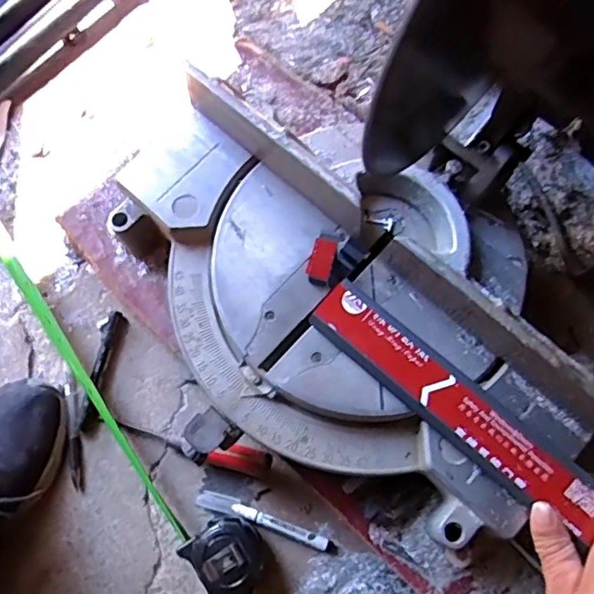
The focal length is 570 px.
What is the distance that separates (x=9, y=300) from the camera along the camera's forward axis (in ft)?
2.10

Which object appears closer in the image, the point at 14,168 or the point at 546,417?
the point at 546,417

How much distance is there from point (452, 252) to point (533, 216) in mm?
163

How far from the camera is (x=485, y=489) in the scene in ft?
1.49

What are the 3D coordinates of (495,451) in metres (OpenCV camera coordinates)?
(0.155, 0.121, 0.442)

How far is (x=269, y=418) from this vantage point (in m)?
0.50

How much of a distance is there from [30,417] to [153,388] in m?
0.12

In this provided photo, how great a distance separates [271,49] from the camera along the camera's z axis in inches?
26.84

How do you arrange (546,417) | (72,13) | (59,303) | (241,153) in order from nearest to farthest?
(546,417) → (241,153) → (59,303) → (72,13)

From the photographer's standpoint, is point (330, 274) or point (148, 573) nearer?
point (330, 274)

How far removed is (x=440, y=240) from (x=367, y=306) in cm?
9.1

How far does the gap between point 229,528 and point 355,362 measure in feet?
0.67

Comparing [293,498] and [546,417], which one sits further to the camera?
[293,498]

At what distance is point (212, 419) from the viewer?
48.6 cm

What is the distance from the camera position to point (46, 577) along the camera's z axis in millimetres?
557

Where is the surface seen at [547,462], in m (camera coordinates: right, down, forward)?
(0.194, 0.128, 0.438)

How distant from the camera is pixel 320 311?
487 millimetres

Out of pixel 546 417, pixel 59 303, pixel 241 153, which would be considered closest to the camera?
pixel 546 417

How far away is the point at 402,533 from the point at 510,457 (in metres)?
0.14

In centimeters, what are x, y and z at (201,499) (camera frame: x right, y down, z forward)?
(-9.5, 20.3, 56.6)

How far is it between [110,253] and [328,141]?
25.9 cm

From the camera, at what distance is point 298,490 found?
1.857ft

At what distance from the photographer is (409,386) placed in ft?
1.52
